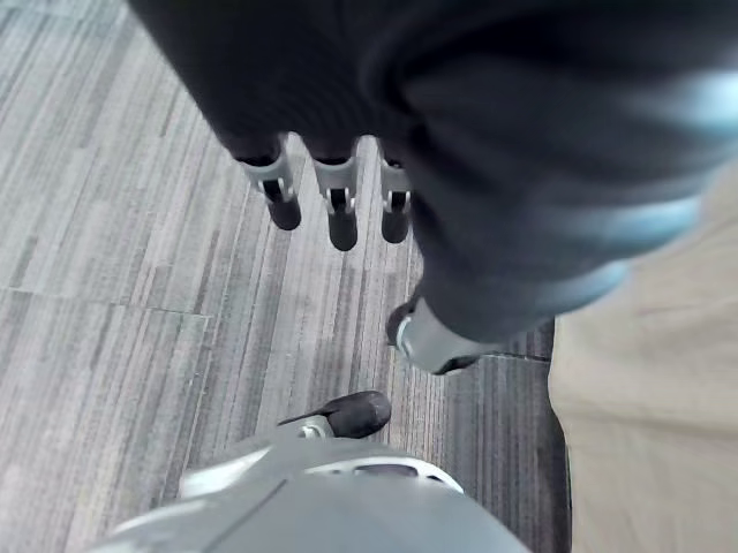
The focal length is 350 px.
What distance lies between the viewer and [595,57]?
0.123 feet

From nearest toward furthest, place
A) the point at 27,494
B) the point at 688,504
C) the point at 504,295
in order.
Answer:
the point at 504,295 → the point at 688,504 → the point at 27,494

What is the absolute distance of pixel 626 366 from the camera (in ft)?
1.094

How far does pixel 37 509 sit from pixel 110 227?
40.7 cm

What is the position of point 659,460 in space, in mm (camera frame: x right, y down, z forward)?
(238, 145, 294)

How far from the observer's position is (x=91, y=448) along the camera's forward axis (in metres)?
0.476

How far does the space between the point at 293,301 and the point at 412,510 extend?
0.491 metres

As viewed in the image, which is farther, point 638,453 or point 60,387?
point 60,387

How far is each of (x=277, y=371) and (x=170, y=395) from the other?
15.3 cm

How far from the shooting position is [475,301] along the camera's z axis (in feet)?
0.238

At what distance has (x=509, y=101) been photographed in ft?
0.138

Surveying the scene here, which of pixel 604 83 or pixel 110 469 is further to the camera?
pixel 110 469

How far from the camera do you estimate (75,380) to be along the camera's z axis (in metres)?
0.497

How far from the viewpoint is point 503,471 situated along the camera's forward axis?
546 millimetres

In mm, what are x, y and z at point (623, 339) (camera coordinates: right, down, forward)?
(240, 49, 341)

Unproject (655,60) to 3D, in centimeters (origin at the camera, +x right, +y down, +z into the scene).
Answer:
(3.0, -2.4, 3.7)

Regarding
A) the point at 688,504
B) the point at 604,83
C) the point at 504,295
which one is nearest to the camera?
the point at 604,83

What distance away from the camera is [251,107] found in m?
0.065

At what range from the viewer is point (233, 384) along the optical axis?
20.77 inches

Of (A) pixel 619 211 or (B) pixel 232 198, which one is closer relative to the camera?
(A) pixel 619 211

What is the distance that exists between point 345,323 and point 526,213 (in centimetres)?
53.8

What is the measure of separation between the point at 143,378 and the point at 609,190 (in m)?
0.613

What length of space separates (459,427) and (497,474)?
0.289ft
